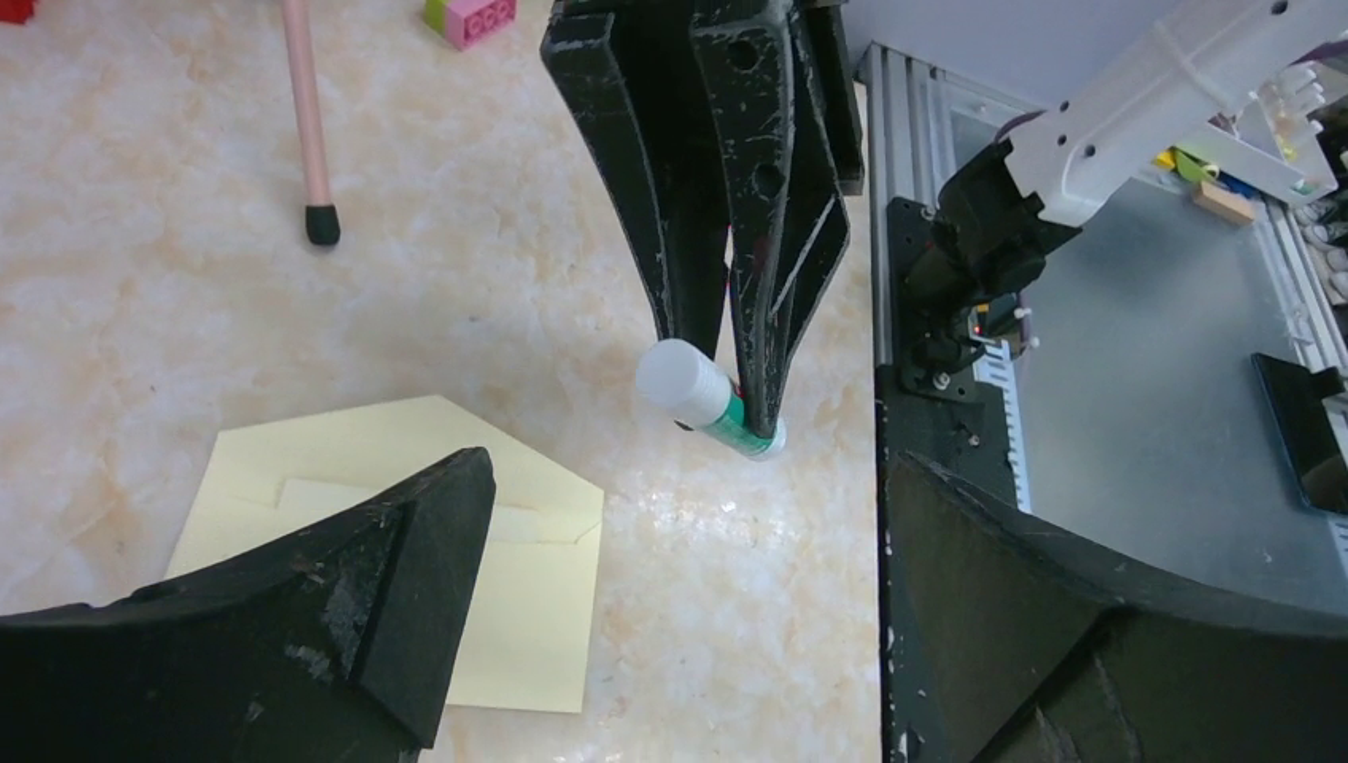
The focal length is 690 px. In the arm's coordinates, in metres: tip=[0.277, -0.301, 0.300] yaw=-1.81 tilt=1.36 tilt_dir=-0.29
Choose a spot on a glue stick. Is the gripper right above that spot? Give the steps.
Glue stick: at (685, 385)
Going straight down, the gripper lands at: (556, 637)
Offset right in the image ≈ 0.005 m
Offset up in the image ≈ 0.031 m
Image right, in the arm's axes = (cos(yaw), sin(yaw)) = (cos(-1.81), sin(-1.81)) = (-0.237, -0.972)
Image up, in the arm's axes = (-sin(yaw), cos(yaw)) = (0.972, -0.237)
Move = offset right × image right + offset up × image up = 0.005 × (-0.237, -0.972) + 0.031 × (0.972, -0.237) = (0.029, -0.012) m
Target = tip + move = (0.277, -0.301) + (0.029, -0.012) = (0.306, -0.313) m
Distance to move = √(0.029² + (-0.012)²) = 0.031 m
Lined up (within 0.02 m)? 0.031 ≥ 0.02, so no
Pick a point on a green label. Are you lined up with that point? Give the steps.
Green label: at (727, 429)
Going straight down, the gripper lands at: (556, 637)
Offset right in the image ≈ 0.025 m
Offset up in the image ≈ 0.032 m
Image right, in the arm's axes = (cos(yaw), sin(yaw)) = (cos(-1.81), sin(-1.81)) = (-0.237, -0.972)
Image up, in the arm's axes = (-sin(yaw), cos(yaw)) = (0.972, -0.237)
Move = offset right × image right + offset up × image up = 0.025 × (-0.237, -0.972) + 0.032 × (0.972, -0.237) = (0.025, -0.032) m
Target = tip + move = (0.277, -0.301) + (0.025, -0.032) = (0.302, -0.333) m
Distance to move = √(0.025² + (-0.032)²) = 0.041 m
Lined up (within 0.02 m)? 0.041 ≥ 0.02, so no
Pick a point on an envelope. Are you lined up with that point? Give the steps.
Envelope: at (293, 469)
Going straight down, the gripper lands at: (556, 637)
Offset right in the image ≈ -0.156 m
Offset up in the image ≈ 0.081 m
Image right, in the arm's axes = (cos(yaw), sin(yaw)) = (cos(-1.81), sin(-1.81)) = (-0.237, -0.972)
Image up, in the arm's axes = (-sin(yaw), cos(yaw)) = (0.972, -0.237)
Move = offset right × image right + offset up × image up = -0.156 × (-0.237, -0.972) + 0.081 × (0.972, -0.237) = (0.116, 0.132) m
Target = tip + move = (0.277, -0.301) + (0.116, 0.132) = (0.393, -0.169) m
Distance to move = √(0.116² + 0.132²) = 0.176 m
Lined up (within 0.02 m)? 0.176 ≥ 0.02, so no
